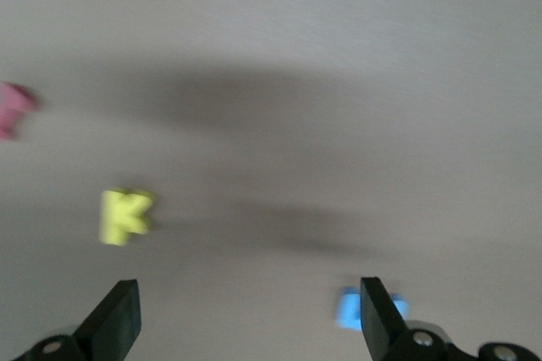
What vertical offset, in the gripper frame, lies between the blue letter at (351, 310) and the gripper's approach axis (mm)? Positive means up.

-48

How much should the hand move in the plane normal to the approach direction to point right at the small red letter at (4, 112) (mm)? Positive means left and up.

[+142, +74]

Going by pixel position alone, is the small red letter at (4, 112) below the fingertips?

no

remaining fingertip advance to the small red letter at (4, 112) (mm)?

57

